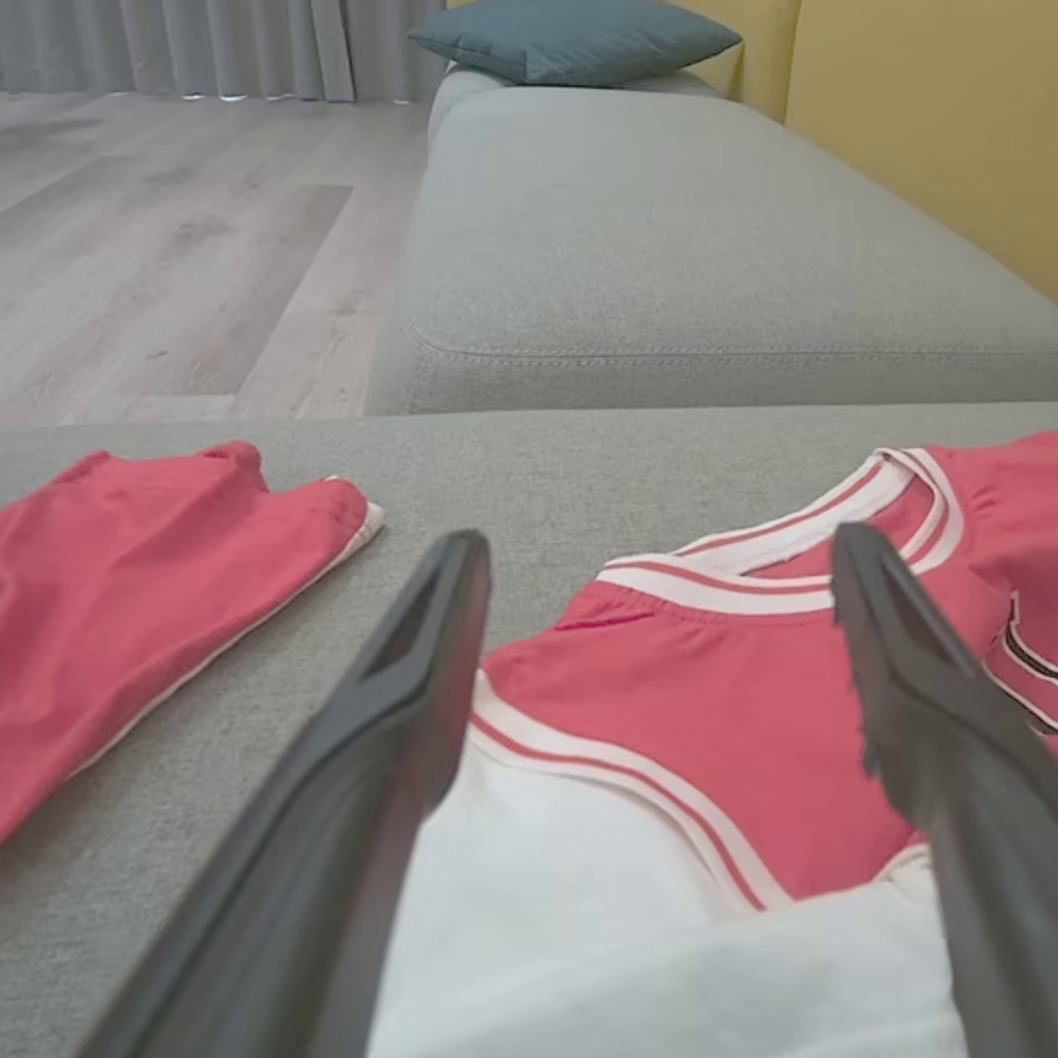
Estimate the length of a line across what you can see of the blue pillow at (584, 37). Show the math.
Actual span ~ 65.6 cm
Edges: (411, 31), (740, 43)
Apparent span = sqrt((740 - 411)**2 + (43 - 31)**2) = 329 px
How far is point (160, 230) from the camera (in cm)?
182.1
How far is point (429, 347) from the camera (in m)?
0.594
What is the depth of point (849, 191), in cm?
93.7
